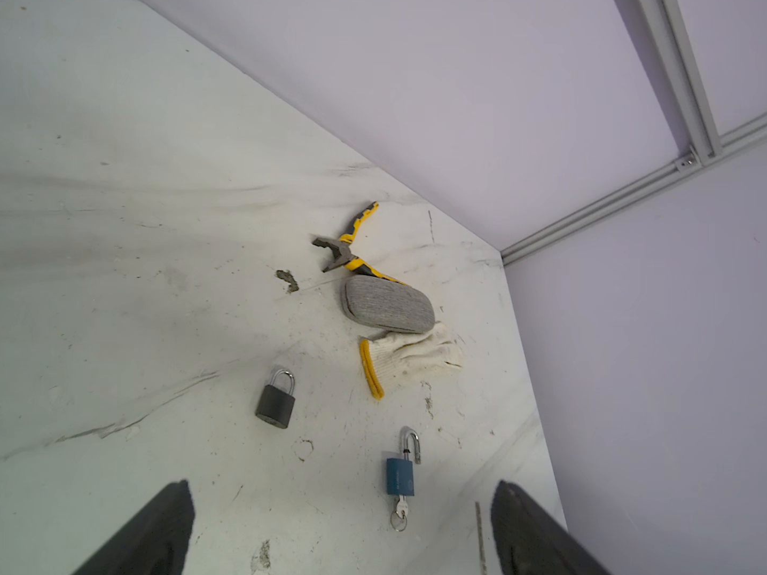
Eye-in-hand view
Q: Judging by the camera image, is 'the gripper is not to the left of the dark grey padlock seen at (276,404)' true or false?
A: True.
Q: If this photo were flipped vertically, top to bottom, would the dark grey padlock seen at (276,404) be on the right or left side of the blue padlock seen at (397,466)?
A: Left.
